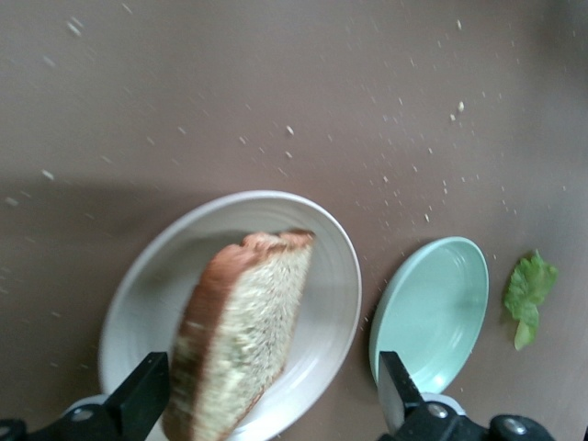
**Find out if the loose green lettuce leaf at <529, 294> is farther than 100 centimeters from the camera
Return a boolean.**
false

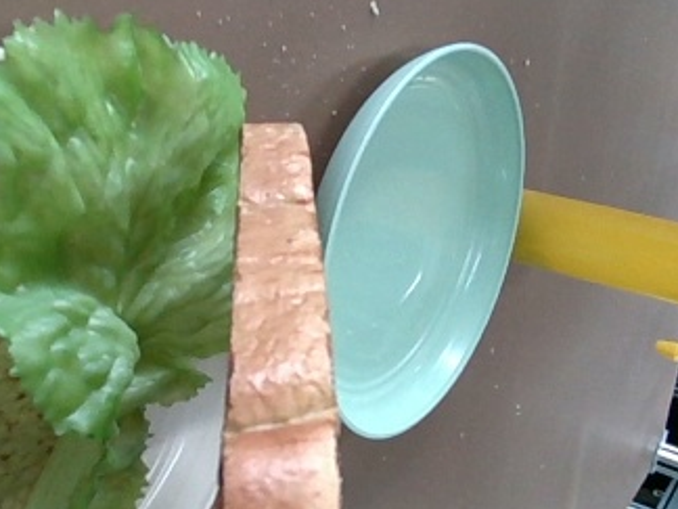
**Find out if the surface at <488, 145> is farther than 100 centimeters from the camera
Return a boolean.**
false

